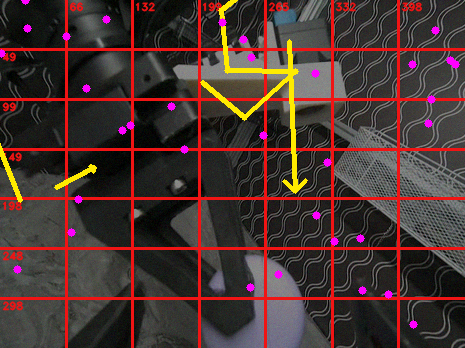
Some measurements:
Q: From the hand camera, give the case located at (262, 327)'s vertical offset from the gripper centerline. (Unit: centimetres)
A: Down: 2.6 cm
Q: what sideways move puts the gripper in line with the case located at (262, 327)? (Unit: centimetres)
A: Right: 0.8 cm
